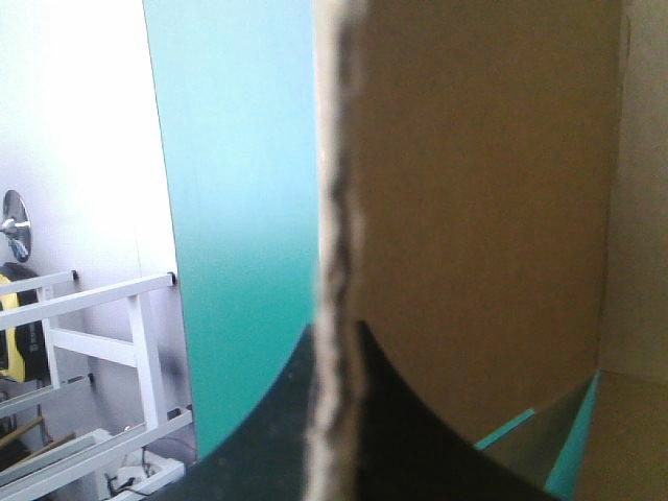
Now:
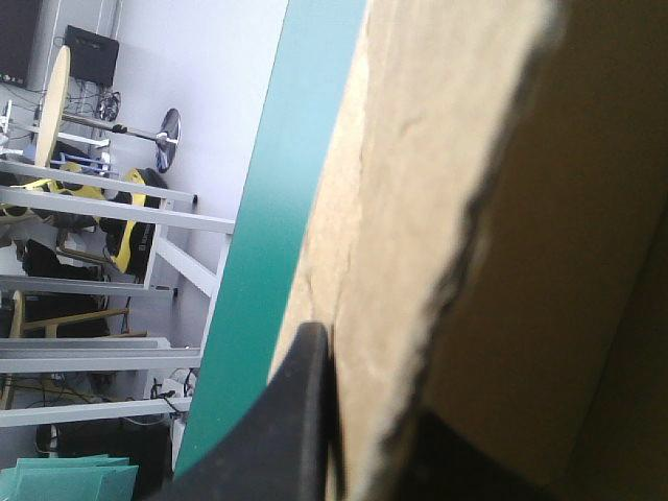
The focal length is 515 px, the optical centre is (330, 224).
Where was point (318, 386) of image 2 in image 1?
on the gripper
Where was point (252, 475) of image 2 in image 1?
on the gripper
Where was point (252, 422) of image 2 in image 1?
on the gripper
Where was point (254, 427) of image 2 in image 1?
on the gripper
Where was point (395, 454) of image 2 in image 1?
on the gripper
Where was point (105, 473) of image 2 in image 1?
out of view
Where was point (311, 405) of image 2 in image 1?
on the gripper
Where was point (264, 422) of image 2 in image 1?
on the gripper
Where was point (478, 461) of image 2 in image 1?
on the gripper
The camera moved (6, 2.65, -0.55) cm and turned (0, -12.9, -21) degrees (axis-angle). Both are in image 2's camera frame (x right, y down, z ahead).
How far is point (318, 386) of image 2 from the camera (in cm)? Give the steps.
In image 1: it moves with the camera, so can't triangulate
Depth ~ 8.8 cm
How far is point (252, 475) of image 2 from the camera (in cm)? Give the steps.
In image 1: it moves with the camera, so can't triangulate
Depth ~ 6.3 cm
